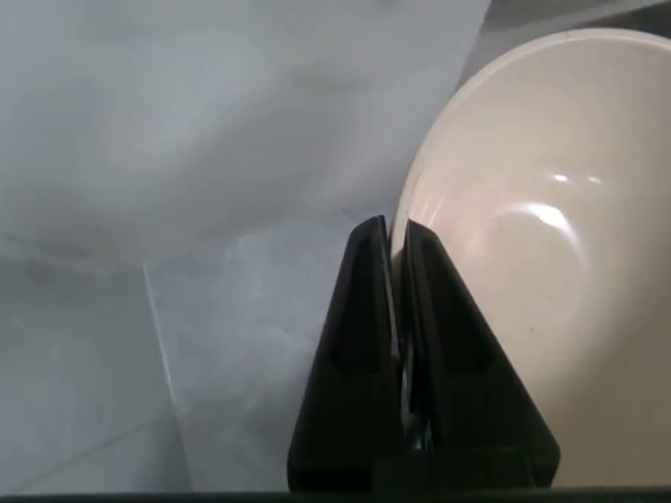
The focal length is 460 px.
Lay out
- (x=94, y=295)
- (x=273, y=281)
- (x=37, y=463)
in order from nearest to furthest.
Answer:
(x=37, y=463) → (x=94, y=295) → (x=273, y=281)

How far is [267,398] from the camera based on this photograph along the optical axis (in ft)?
2.309

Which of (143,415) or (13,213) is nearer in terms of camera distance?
(13,213)

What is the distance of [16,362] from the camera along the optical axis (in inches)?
16.18

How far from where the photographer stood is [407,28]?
0.268 metres

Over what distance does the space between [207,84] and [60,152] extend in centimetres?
11.1

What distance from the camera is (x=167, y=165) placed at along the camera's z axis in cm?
35.9

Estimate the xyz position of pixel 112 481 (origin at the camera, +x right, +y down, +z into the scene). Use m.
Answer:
(-0.245, 0.254, 0.508)

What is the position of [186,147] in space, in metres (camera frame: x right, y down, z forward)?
(-0.108, -0.076, 0.339)

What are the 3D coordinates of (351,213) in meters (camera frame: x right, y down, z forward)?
(0.027, -0.062, 0.748)

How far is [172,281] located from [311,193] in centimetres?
32.4

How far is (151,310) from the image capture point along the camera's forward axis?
72.0cm

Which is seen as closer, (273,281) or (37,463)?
(37,463)

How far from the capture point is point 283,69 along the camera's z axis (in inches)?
10.82

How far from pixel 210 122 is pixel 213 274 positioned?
450 mm

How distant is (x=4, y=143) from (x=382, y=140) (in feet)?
0.942

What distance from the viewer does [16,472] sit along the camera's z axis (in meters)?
0.379

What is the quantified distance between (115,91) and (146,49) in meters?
0.038

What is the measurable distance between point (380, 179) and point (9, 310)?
401 mm

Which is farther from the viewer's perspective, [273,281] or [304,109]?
[273,281]

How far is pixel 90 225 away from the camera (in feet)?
1.417

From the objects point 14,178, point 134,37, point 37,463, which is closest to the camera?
point 134,37

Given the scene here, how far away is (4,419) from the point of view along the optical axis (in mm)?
383
